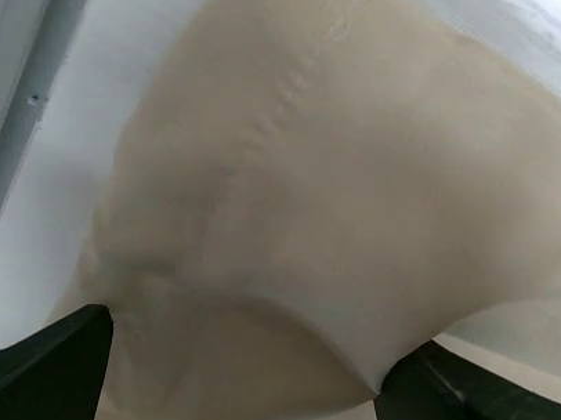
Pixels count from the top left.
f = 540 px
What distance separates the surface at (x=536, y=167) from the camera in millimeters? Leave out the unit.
124
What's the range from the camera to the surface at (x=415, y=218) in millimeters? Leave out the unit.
131
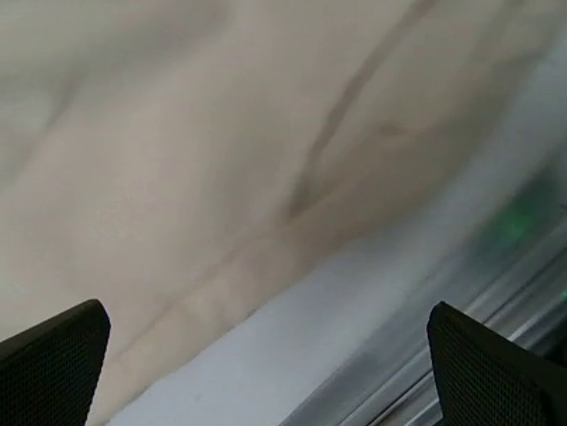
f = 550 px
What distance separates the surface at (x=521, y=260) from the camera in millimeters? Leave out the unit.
220
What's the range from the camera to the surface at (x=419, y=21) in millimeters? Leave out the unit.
186
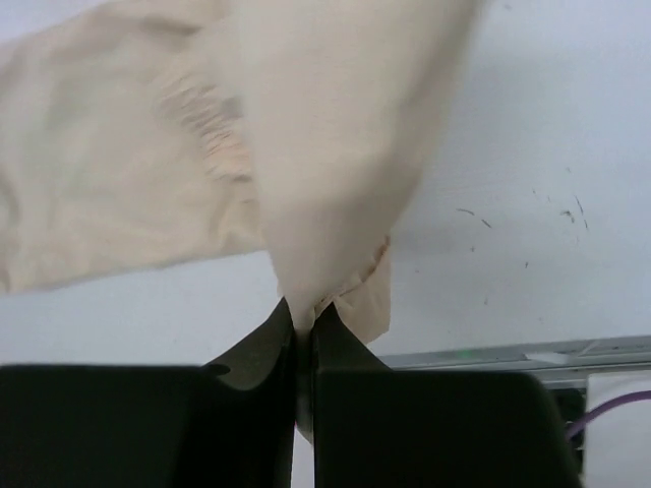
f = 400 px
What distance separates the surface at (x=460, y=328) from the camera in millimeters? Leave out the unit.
392
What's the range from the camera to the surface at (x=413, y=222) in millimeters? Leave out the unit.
363
